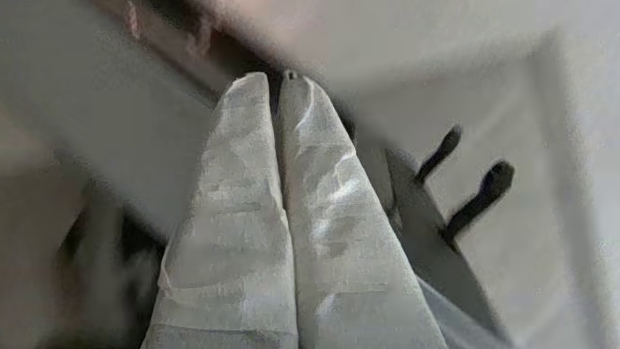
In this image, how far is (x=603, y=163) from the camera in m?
0.418

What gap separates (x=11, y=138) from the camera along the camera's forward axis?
0.439 metres

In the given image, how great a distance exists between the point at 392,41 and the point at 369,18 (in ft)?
0.070

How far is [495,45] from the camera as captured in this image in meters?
0.406

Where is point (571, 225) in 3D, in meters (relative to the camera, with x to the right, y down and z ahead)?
(0.169, 0.032, 0.427)

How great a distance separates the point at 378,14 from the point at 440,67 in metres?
0.055

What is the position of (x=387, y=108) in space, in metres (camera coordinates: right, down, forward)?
(0.052, -0.046, 0.419)

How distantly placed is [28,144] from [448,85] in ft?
1.035

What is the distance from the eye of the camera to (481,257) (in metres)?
0.436

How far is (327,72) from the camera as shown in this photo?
0.414m

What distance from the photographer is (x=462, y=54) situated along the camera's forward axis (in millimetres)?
409

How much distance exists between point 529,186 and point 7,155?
0.383 metres

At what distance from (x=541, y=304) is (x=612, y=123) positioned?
0.423ft

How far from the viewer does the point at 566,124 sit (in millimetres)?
415

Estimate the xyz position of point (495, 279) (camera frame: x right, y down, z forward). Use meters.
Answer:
(0.124, 0.070, 0.438)

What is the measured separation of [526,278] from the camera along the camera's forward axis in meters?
0.437

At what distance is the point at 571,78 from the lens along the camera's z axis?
408 mm
